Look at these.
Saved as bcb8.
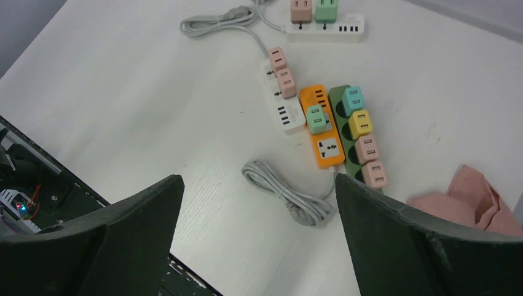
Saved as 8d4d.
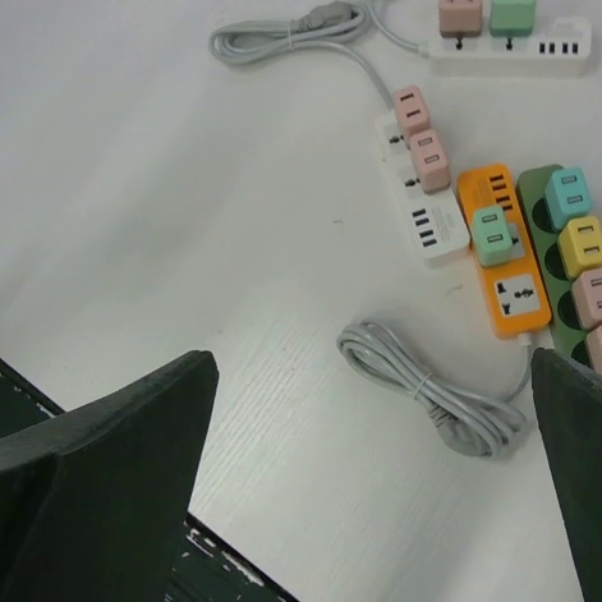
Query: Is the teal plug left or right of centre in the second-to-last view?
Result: Right.
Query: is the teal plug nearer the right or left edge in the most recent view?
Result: Right.
